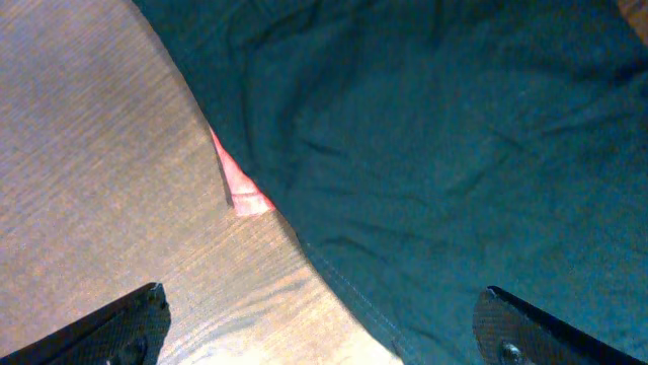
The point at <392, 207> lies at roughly 24.5 cm from the camera.
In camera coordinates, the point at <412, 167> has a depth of 23.9 cm.
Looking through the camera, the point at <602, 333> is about 26.6 cm away.
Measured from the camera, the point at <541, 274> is 25.7 cm away.
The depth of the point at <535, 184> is 24.4 cm.
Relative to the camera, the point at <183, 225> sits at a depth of 25.5 cm.
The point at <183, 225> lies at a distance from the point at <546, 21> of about 30.1 cm.
